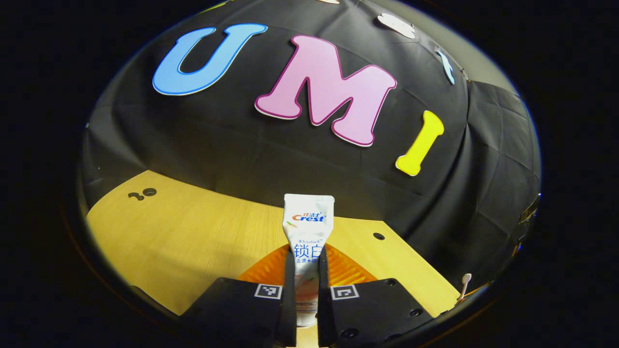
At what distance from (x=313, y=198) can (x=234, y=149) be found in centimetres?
33.9

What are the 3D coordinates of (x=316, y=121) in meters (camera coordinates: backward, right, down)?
(-0.384, 0.019, -0.171)

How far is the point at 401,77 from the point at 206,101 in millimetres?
614

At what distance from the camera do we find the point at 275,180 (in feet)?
1.507

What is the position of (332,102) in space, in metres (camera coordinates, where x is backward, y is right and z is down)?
(-0.362, 0.063, -0.229)

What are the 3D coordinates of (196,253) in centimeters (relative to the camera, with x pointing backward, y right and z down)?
(-21.5, -22.8, 17.2)

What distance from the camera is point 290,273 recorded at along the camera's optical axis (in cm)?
8.7

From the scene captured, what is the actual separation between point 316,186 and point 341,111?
0.878 feet

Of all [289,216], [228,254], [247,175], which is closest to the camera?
[289,216]

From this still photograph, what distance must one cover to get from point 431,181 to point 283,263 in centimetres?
78.4

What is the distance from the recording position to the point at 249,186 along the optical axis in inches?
18.01

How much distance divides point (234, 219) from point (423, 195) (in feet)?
2.654

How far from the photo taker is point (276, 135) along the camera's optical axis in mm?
388

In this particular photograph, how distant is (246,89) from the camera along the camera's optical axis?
0.305 meters

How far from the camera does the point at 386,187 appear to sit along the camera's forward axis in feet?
1.782

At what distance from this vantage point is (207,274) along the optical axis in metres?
0.181

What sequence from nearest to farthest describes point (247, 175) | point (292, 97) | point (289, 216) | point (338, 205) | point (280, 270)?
point (280, 270) → point (289, 216) → point (292, 97) → point (247, 175) → point (338, 205)

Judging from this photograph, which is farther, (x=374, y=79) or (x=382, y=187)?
(x=382, y=187)

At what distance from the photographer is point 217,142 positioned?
0.365 meters

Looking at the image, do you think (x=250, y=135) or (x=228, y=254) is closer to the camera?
(x=228, y=254)

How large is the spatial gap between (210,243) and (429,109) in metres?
0.849

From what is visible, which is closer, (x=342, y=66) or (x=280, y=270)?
(x=280, y=270)

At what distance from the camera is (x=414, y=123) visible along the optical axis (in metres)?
0.431
